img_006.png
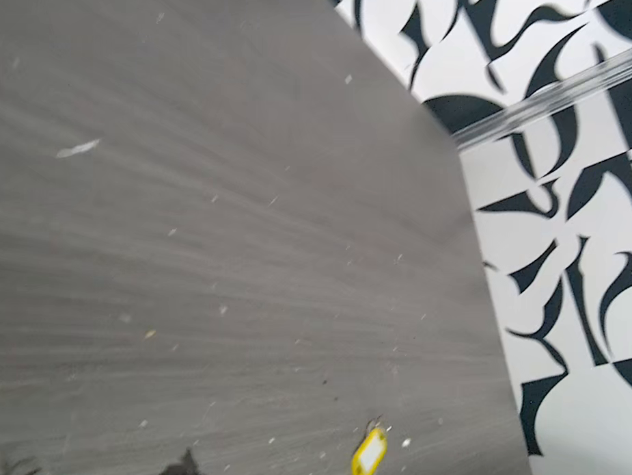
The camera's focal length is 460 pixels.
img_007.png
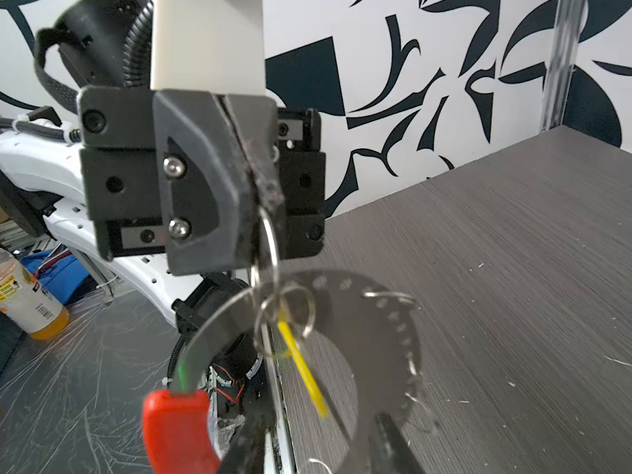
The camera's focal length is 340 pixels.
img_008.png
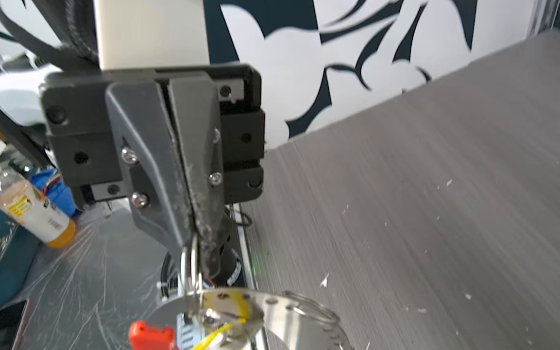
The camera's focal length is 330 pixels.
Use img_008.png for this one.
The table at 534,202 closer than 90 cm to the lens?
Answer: Yes.
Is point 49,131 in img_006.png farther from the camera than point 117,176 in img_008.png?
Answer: Yes.
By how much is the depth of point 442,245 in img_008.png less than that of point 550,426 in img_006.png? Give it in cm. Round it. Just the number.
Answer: 27
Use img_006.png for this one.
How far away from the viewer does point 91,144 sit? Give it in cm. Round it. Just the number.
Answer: 28
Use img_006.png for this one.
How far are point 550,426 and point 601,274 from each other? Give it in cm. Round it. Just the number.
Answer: 26
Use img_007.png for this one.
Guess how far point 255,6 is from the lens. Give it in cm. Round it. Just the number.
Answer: 13
